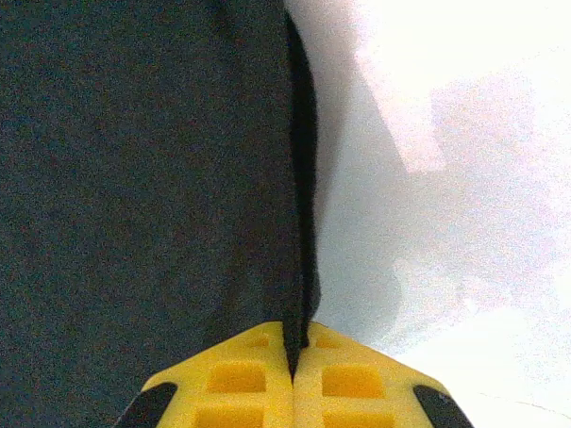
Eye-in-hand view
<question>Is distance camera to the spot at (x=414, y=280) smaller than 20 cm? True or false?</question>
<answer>True</answer>
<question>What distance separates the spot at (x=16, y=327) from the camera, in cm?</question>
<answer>24.1 cm</answer>
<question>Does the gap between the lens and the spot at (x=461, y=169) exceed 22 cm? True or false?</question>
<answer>False</answer>
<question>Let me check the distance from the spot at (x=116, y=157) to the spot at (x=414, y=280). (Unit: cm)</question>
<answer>14.4 cm</answer>
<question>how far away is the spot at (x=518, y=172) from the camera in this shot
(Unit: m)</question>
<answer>0.111 m</answer>
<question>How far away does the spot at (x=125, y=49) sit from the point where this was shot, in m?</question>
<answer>0.159 m</answer>
